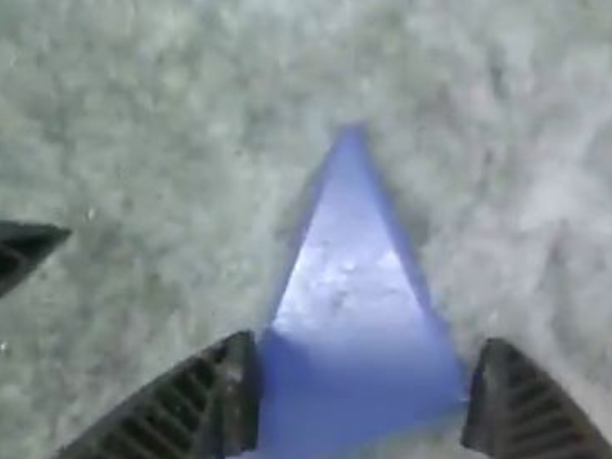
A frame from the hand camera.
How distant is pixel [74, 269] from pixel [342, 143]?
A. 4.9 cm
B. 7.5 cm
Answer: A
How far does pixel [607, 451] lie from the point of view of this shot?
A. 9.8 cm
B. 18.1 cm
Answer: A
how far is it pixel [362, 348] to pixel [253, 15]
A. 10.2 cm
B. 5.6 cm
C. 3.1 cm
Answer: B
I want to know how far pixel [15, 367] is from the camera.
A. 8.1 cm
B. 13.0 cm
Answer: B
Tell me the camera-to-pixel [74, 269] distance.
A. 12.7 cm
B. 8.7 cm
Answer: A
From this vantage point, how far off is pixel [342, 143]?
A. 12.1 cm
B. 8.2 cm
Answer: A
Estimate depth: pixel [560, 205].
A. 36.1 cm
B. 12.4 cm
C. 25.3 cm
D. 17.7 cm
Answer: B
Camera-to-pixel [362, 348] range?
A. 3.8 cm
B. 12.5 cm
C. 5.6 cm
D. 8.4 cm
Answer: B
